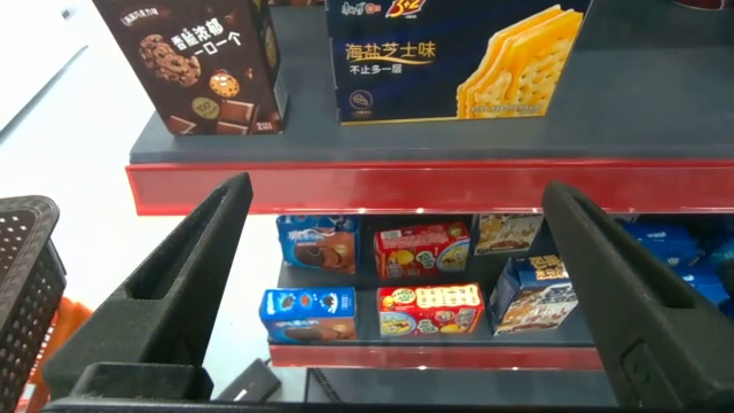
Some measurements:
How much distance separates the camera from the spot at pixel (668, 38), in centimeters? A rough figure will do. 34 centimeters.
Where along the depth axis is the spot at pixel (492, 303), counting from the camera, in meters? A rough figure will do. 0.55 meters.
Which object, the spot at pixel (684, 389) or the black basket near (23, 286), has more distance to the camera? The black basket near (23, 286).
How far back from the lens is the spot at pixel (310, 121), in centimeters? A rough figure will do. 28 centimeters.
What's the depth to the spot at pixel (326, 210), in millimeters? 276 millimeters.
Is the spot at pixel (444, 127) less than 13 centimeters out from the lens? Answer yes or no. No.
